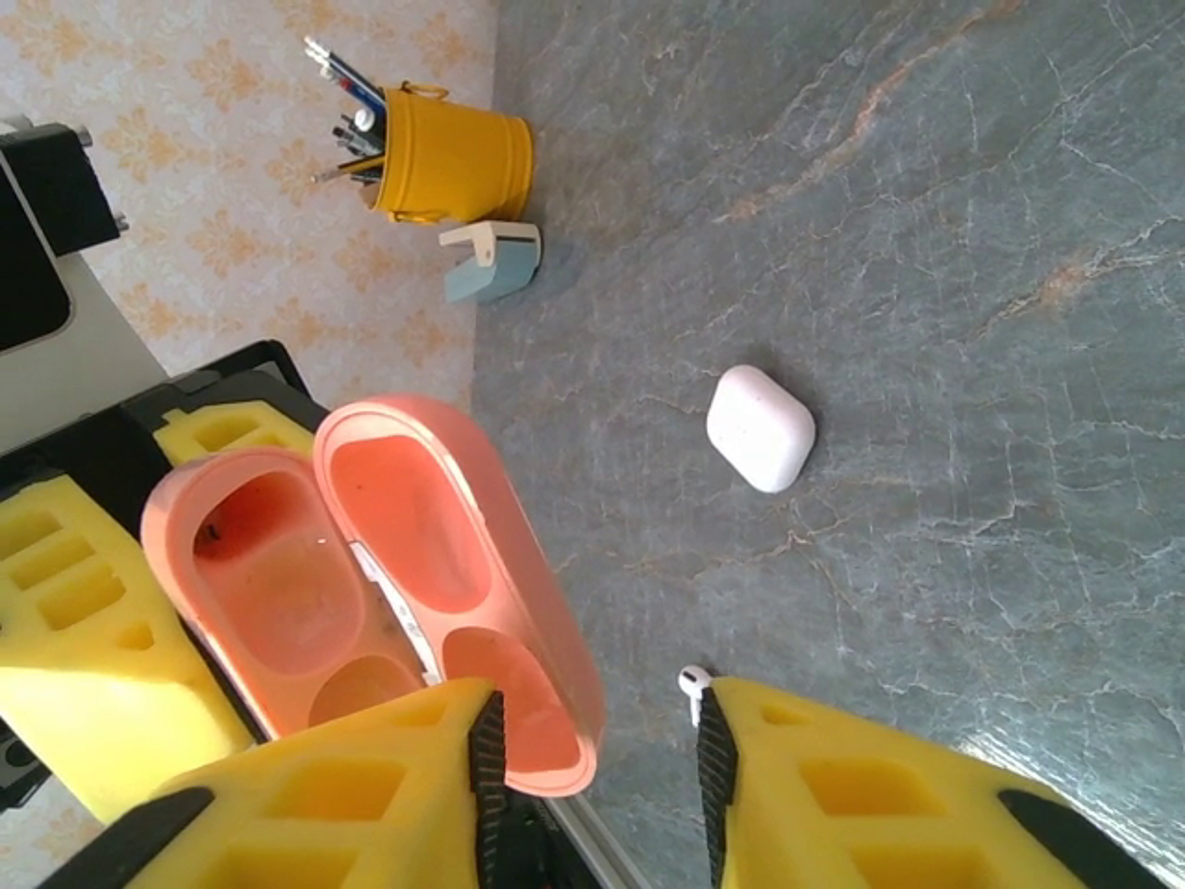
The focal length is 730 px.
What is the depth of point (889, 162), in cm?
28.4
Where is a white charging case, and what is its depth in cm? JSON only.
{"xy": [763, 430], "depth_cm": 32.0}
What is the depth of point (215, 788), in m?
0.06
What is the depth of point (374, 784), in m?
0.07
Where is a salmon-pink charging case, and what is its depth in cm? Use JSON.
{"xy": [410, 582], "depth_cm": 10.8}
